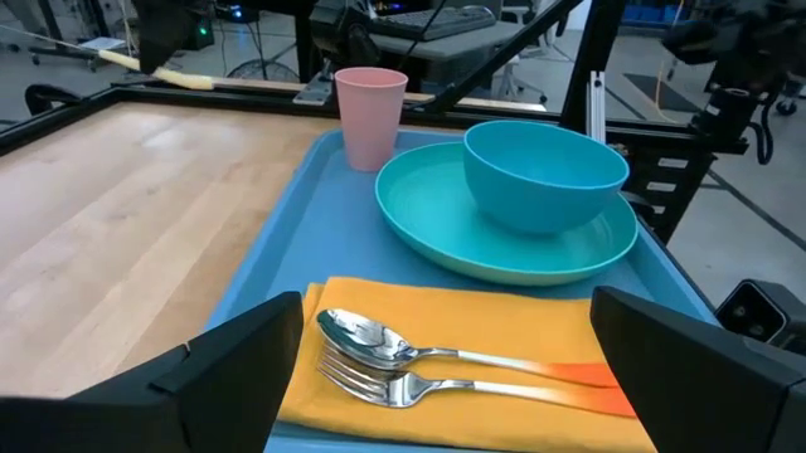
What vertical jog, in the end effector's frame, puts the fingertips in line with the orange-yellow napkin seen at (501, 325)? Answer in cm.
Move the gripper 11.1 cm down.

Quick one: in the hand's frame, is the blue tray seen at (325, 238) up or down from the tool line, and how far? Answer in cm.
Shift 8.4 cm down.

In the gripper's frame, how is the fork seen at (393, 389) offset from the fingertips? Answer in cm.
The TCP reaches the fork seen at (393, 389) after a tool-frame translation of 1.8 cm to the left, 12.0 cm down and 10.4 cm forward.

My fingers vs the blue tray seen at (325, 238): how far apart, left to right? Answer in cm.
Probably 8.8 cm to the left.

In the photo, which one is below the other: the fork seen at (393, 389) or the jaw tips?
In the photo, the fork seen at (393, 389) is below the jaw tips.

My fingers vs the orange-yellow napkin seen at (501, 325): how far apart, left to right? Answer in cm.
Probably 5.9 cm to the right.

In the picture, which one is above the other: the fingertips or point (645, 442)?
The fingertips appear above point (645, 442) in the picture.

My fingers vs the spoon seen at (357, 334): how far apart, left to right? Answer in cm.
Probably 4.2 cm to the left.

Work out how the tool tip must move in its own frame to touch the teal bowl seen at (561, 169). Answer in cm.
Move the gripper 15.7 cm to the right, 3.2 cm down and 34.2 cm forward.

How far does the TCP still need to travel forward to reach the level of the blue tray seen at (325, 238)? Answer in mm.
268 mm more.

